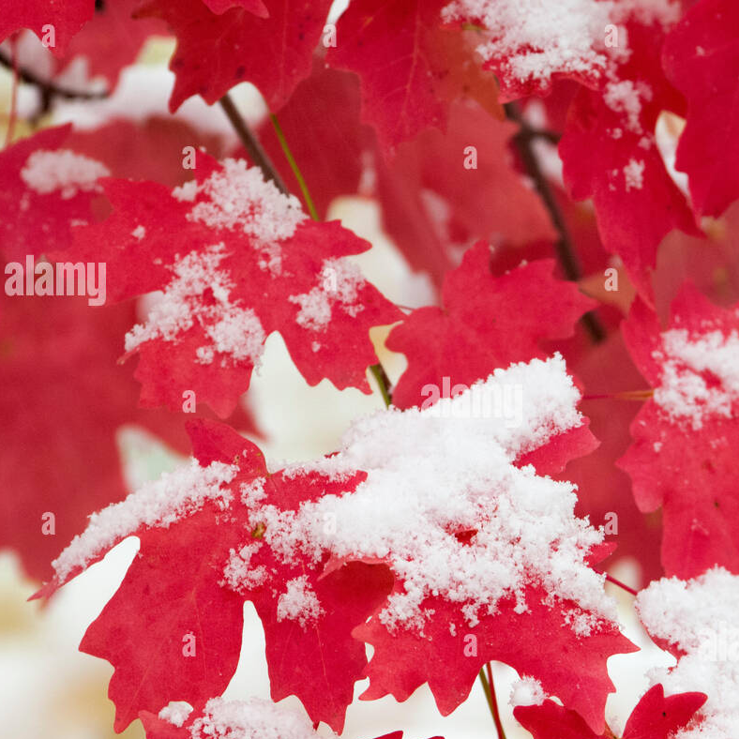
### Ignore everything else; how wide is the thin twig located at (280, 186)?
0.3 centimetres

### Along the viewing direction, how far away is the thin twig located at (280, 186)?
1) 17.1 centimetres
2) 32.5 centimetres
3) 8.9 centimetres
1

